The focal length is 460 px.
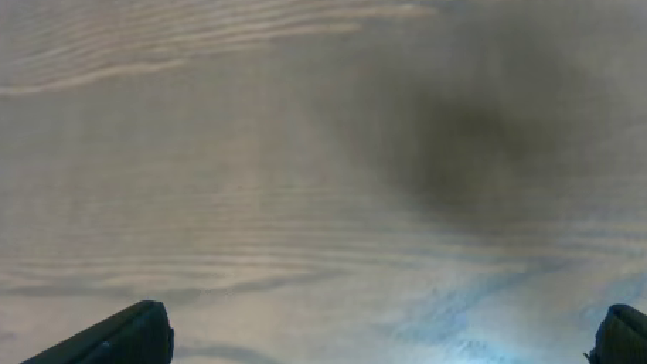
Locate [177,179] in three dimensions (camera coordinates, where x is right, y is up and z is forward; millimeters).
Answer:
(-117, 3, 391)

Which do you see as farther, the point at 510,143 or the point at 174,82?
the point at 174,82

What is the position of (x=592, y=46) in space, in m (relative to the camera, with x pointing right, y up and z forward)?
(0.174, 0.088, 0.276)

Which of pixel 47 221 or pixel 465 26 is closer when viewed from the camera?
pixel 465 26

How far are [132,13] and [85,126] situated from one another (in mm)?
115

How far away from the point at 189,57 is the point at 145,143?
84mm

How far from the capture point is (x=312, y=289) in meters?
0.325

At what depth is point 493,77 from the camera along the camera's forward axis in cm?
29.9

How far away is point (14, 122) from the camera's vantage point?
487mm

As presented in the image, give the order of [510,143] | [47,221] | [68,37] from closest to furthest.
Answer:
[510,143] < [47,221] < [68,37]

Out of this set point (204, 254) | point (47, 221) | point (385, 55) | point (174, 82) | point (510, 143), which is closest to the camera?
point (510, 143)

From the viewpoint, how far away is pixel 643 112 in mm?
257

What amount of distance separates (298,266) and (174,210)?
120 mm

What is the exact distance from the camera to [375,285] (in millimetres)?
307

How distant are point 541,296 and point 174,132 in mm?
310

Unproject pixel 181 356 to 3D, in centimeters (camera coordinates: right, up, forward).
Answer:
(-10.3, -12.8, 35.8)

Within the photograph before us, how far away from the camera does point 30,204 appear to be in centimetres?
45.5

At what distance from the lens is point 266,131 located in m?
0.365

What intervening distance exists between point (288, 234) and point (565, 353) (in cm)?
19.6

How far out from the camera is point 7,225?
461 millimetres

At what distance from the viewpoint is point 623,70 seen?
0.265 m

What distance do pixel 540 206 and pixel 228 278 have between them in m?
0.226

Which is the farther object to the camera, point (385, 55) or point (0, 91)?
point (0, 91)
